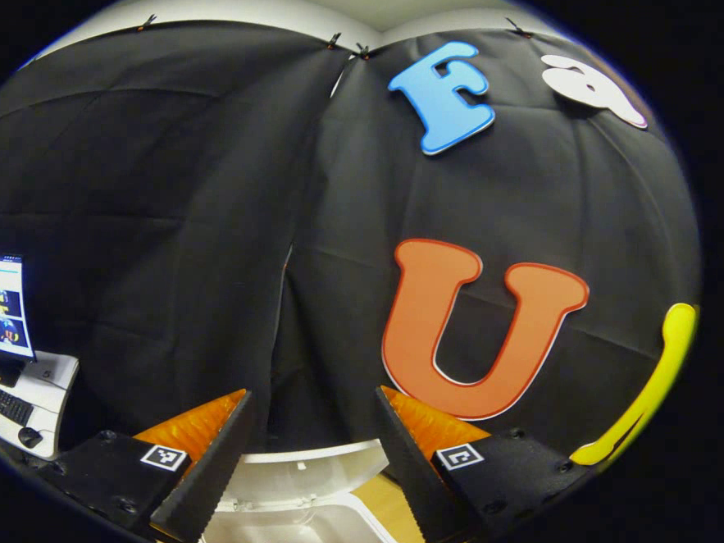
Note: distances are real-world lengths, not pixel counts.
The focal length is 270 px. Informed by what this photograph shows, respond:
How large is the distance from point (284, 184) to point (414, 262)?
0.363 meters

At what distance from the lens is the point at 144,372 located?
48.4 cm

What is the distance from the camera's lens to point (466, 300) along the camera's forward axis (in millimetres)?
351

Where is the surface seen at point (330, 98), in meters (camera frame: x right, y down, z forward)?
(-0.060, -0.529, 0.561)

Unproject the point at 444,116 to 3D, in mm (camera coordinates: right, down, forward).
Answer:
(162, -316, 383)

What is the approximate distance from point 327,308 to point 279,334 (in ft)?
0.598

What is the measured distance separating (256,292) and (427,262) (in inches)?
15.04

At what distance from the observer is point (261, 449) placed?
1.870 ft

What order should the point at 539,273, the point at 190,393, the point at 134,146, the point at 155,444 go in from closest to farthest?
the point at 155,444, the point at 539,273, the point at 134,146, the point at 190,393

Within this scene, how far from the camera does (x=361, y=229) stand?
465mm

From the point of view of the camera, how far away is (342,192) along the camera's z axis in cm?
49.0

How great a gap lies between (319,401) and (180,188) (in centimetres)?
64.2

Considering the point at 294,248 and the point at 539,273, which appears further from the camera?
the point at 294,248

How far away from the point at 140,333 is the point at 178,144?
0.548 metres

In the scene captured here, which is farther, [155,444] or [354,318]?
[354,318]

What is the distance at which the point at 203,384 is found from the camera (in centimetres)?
52.8

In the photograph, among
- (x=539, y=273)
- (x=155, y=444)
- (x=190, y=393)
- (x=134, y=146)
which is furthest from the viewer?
(x=190, y=393)

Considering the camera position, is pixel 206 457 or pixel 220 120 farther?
pixel 220 120

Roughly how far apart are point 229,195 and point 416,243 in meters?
0.412

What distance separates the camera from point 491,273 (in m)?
0.333

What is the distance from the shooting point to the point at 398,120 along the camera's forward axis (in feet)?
1.474

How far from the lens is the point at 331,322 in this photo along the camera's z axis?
1.561 feet

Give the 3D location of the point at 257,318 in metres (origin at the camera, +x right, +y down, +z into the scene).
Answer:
(-0.241, 0.124, 0.561)
